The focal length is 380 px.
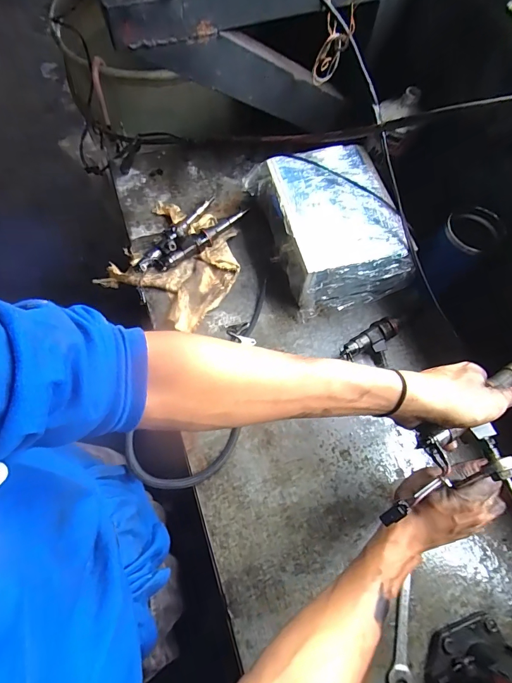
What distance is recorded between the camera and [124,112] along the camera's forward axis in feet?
3.29

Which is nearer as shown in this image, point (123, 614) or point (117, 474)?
point (123, 614)

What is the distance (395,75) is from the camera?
0.63 m

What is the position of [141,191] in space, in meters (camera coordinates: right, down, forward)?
(-0.238, -0.310, 0.780)

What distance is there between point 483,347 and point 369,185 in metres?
0.33

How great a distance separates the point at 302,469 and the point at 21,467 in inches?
15.37

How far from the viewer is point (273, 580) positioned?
1.678 ft

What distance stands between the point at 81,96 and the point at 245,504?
1.07 metres

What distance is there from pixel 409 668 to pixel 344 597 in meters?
0.22

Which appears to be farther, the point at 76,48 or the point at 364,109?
the point at 76,48

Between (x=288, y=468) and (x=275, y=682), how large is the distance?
27.8cm

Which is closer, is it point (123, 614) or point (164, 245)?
point (123, 614)

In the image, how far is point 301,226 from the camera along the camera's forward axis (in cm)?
61.4

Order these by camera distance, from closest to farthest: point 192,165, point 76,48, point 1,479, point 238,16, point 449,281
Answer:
point 1,479
point 238,16
point 449,281
point 192,165
point 76,48

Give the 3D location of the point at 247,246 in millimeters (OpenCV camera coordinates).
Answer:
(-17, -184, 728)

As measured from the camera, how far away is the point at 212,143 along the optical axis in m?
0.79

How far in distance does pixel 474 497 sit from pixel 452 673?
240 millimetres

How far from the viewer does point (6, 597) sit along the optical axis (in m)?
0.23

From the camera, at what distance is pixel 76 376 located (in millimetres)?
229

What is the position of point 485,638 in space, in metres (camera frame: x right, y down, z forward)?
(0.291, 0.376, 0.475)

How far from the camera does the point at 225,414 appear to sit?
305 mm

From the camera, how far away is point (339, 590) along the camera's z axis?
37.1 centimetres

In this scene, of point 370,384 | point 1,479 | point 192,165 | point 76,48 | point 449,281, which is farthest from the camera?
point 76,48
